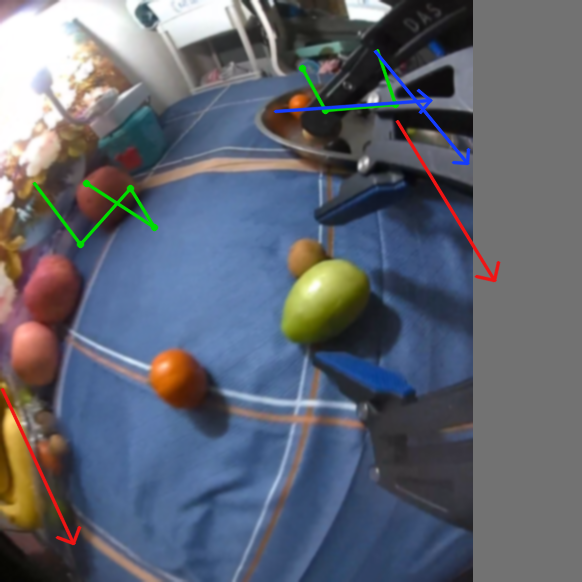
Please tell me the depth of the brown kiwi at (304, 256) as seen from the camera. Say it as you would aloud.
One hundred thirty-three millimetres
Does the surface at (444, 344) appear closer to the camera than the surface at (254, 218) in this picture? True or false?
True
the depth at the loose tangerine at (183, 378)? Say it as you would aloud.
One hundred nineteen millimetres
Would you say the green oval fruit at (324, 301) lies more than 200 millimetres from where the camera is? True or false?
False
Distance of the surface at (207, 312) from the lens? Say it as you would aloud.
One hundred sixty-two millimetres
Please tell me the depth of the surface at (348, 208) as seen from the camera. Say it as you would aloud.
Eighty-eight millimetres
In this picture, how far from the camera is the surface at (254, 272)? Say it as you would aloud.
One hundred sixty-three millimetres
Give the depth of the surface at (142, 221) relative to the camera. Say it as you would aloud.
Two hundred thirty-four millimetres
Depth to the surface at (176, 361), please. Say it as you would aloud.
One hundred twenty-four millimetres
